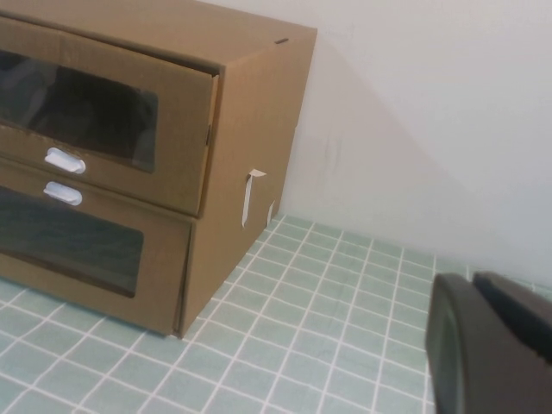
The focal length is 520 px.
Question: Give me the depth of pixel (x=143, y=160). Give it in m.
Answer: About 0.457m.

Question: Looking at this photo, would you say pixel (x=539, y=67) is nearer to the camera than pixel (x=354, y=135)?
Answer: yep

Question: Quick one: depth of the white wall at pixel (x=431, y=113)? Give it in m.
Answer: Somewhere near 0.699m.

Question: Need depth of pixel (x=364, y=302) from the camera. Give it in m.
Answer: Somewhere near 0.651m.

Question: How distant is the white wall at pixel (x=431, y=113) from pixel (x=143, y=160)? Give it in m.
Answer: About 0.416m.

